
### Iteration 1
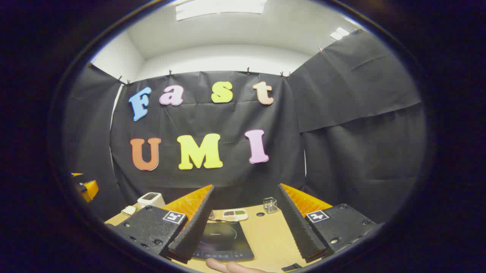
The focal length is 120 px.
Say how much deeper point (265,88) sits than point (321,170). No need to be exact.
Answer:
by 0.39 meters

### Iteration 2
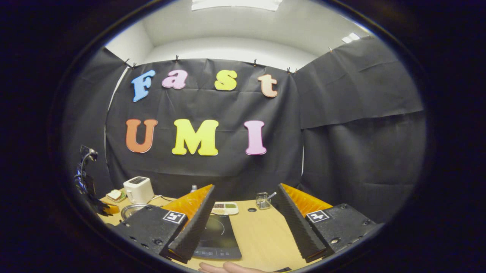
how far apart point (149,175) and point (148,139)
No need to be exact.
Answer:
roughly 0.33 meters
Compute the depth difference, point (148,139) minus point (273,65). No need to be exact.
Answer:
Close to -0.50 meters.
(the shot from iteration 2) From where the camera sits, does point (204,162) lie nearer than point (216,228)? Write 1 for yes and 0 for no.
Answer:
0
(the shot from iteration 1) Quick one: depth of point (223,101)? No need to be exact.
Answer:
Roughly 1.09 meters.
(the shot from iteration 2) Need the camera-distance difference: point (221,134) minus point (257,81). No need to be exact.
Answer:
Close to -0.17 meters.
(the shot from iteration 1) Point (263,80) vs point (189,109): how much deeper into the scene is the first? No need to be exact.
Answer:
Point (263,80) sits 0.27 meters further back.
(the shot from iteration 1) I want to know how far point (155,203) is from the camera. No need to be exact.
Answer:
The depth is 0.56 meters.
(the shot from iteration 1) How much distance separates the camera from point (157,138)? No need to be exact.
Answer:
About 0.86 meters from the camera.
